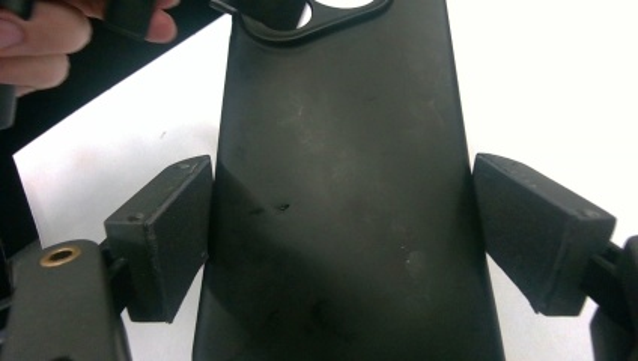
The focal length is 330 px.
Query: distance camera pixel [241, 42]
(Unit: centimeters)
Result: ~9.7 centimeters
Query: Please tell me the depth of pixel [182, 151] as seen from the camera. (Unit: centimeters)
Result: ~28.7 centimeters
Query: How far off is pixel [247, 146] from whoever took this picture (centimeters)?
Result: ~8.8 centimeters
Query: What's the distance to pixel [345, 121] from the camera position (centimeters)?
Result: ~9.0 centimeters
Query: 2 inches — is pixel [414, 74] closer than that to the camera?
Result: No
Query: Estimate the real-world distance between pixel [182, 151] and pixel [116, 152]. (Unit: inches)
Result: ~3.1 inches
